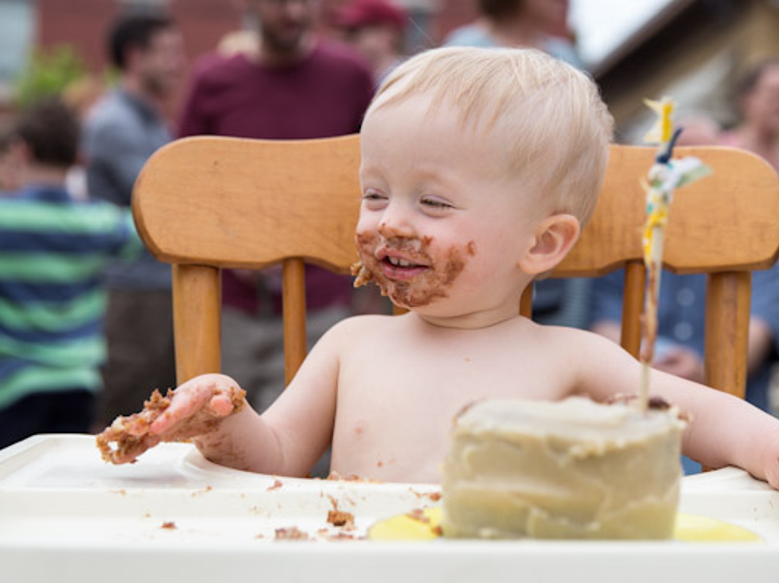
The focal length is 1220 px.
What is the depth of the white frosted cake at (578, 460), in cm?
87.4
